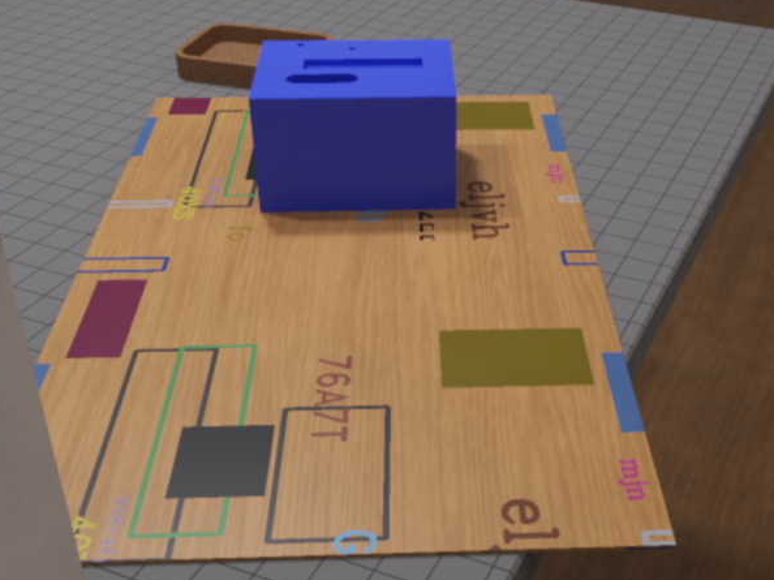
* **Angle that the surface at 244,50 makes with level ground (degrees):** 1
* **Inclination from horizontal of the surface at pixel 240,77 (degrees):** 90
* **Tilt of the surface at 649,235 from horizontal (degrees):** 0
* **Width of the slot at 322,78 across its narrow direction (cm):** 1.5
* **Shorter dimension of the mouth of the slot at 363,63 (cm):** 1.6
